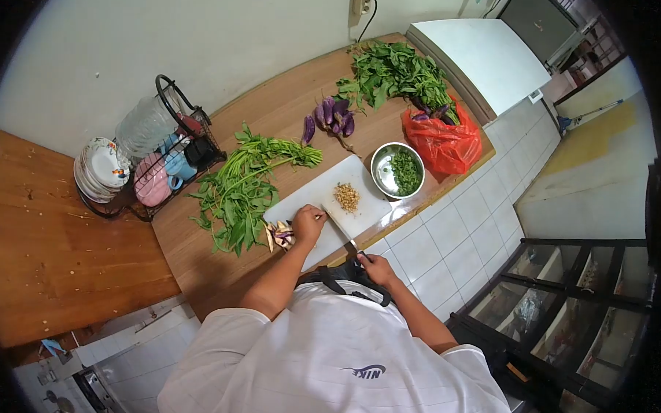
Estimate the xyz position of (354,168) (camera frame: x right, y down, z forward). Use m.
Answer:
(0.081, -0.124, 0.738)

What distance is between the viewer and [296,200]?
0.717m

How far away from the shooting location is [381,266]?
0.598m

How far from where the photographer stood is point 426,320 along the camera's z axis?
0.428 m

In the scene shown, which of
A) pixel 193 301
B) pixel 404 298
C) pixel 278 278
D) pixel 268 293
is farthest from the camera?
pixel 193 301

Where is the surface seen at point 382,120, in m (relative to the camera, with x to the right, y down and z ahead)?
(0.190, -0.310, 0.758)

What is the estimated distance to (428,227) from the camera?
1.462 m

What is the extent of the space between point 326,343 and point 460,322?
151.4 cm

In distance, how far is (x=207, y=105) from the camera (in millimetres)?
720

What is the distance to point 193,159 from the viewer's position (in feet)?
2.022

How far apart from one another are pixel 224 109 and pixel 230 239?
49.5 cm

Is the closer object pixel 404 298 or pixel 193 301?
pixel 404 298

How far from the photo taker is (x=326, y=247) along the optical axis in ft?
2.309

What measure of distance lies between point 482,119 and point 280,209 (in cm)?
91.8

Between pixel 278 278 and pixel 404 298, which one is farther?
pixel 404 298

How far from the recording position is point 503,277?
135.2 cm

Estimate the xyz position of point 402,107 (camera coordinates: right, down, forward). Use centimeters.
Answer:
(27.5, -37.8, 77.0)

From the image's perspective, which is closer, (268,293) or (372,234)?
(268,293)

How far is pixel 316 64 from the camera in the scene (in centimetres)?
79.2

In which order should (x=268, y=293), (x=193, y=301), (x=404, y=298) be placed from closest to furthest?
(x=268, y=293), (x=404, y=298), (x=193, y=301)

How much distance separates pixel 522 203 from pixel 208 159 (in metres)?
2.308

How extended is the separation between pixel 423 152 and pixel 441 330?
22.42 inches

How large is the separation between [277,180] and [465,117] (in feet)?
2.344
